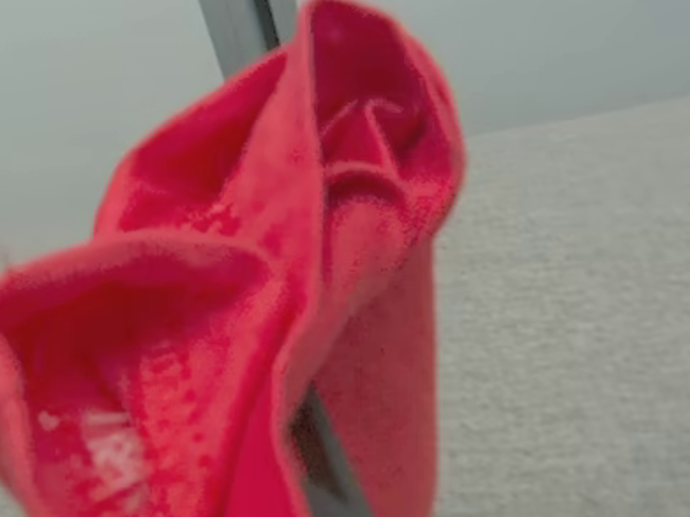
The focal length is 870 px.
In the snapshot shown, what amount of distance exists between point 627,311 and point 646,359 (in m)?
0.020

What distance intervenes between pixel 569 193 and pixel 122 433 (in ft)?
0.833

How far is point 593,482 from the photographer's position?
0.200 m

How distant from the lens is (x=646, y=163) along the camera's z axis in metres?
0.314

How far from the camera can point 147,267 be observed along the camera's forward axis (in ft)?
0.247

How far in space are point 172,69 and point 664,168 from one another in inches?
16.39

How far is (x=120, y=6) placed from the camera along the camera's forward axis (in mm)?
609

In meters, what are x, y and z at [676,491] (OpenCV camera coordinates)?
(0.072, 0.051, 0.194)

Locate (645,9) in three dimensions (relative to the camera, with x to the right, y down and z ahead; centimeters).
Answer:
(19.4, -16.2, 60.7)

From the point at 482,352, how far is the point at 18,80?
514mm

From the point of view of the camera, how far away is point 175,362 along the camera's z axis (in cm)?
7.6

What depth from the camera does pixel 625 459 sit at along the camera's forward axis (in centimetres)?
20.4

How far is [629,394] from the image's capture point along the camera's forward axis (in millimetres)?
220

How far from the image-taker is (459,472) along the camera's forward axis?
0.208 metres

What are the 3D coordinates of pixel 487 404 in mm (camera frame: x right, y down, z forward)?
(36, 38, 225)

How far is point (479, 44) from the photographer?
624 millimetres
